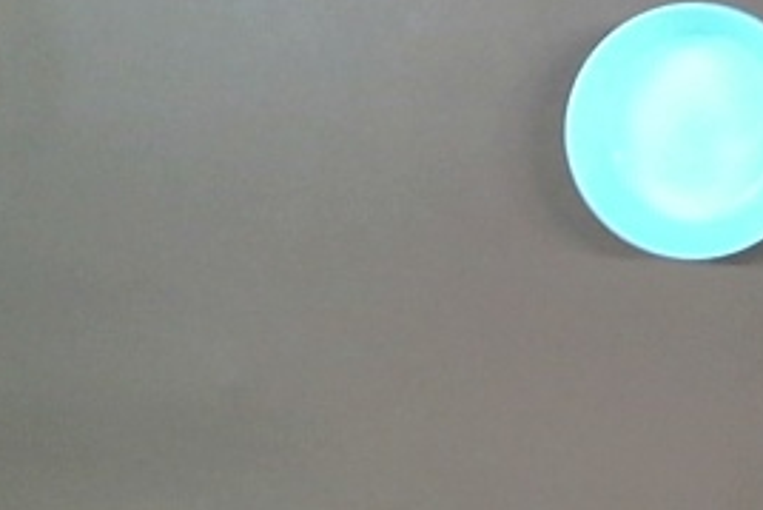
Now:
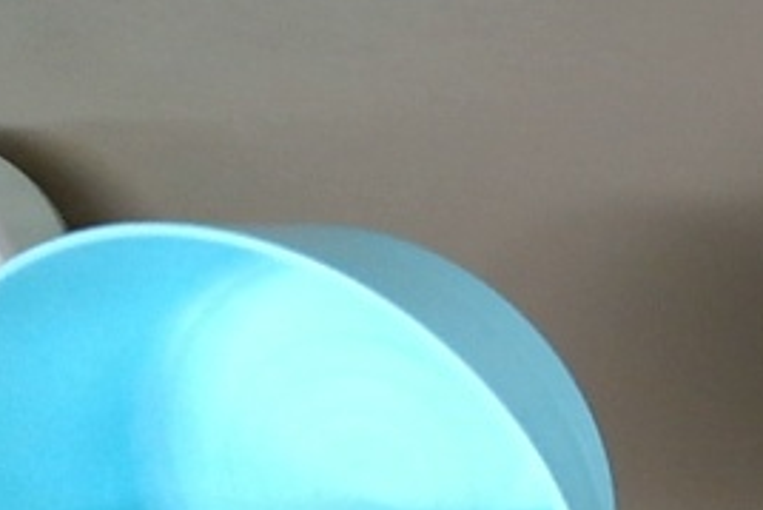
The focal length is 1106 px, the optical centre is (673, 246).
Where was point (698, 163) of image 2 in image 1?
[361, 42]
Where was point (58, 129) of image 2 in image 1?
out of view
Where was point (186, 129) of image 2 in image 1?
out of view
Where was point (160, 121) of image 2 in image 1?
out of view
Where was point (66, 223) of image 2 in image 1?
out of view
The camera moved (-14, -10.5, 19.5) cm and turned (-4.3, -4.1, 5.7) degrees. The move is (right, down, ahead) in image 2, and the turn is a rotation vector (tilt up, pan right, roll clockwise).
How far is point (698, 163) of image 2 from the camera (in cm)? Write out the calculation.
Same point in image 1: (361, 42)
Lens distortion: small
Corrected for the turn = (361, 42) rotated by (4.3, 4.1, -5.7) degrees = (418, -12)
Parallax in x = 418 - 698 = -280 px
Pixels from centre = 418 - 673 = -255 px
Depth = (focal length * move right - pixels from centre * move ahead) / parallax = (1106 * (-14) - (-255) * 19.5) / (-280) = (-15484 - (-4972.5)) / (-280) = -10511.5 / (-280) = 37.5 cm
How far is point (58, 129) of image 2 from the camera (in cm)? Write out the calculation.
Same point in image 1: out of view, so can't triangulate
Depth: about 39.6 cm
